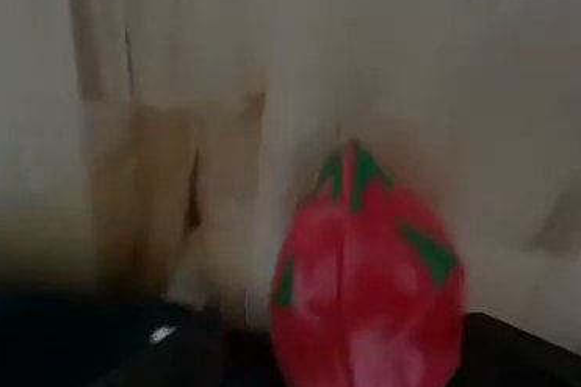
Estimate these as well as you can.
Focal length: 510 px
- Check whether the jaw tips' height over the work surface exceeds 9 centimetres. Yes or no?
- No.
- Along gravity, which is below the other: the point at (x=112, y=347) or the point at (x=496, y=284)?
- The point at (x=496, y=284).
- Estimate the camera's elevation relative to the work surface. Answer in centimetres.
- ~12.8 centimetres.
